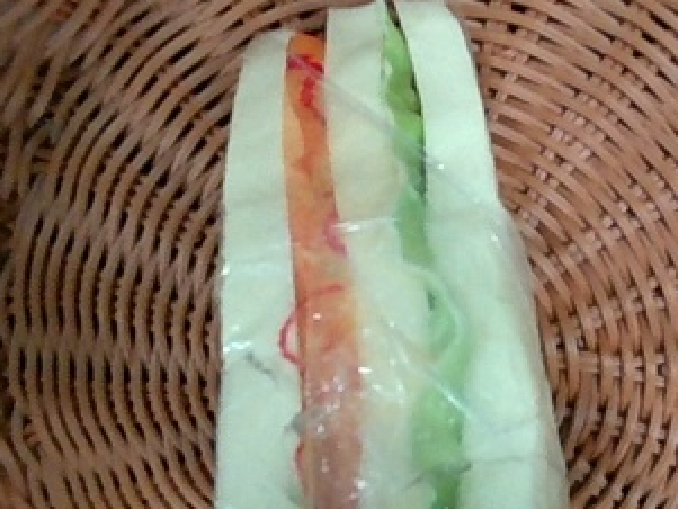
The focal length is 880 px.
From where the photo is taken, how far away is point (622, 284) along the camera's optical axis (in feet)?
0.65

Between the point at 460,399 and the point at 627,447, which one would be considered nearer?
the point at 460,399

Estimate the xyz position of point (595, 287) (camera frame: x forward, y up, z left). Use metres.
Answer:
(0.200, -0.008, -0.061)

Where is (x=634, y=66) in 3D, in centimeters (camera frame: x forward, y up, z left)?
(19.3, 4.3, -6.7)

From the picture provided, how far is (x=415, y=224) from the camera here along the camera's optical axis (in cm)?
14.8

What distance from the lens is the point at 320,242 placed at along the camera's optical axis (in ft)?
0.48

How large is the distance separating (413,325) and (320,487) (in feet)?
0.09

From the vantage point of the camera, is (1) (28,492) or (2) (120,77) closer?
(2) (120,77)

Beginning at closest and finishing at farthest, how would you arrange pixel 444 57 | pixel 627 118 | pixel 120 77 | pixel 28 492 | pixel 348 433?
pixel 348 433
pixel 444 57
pixel 627 118
pixel 120 77
pixel 28 492

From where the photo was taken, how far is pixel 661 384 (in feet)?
0.65

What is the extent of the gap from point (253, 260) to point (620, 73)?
0.10 meters

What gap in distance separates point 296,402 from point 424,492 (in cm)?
2.4

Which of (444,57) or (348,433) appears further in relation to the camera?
(444,57)

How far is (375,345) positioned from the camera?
136 mm

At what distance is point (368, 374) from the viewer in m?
0.13

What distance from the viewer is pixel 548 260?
20.3 cm

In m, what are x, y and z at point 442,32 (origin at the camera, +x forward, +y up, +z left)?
(0.172, 0.044, -0.021)

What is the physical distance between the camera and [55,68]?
222 mm

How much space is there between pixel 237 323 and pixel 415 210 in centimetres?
3.5

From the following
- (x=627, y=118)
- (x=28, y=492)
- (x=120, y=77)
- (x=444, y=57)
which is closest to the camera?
(x=444, y=57)

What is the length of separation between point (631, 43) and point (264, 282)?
10.5cm

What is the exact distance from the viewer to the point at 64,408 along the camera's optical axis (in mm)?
236
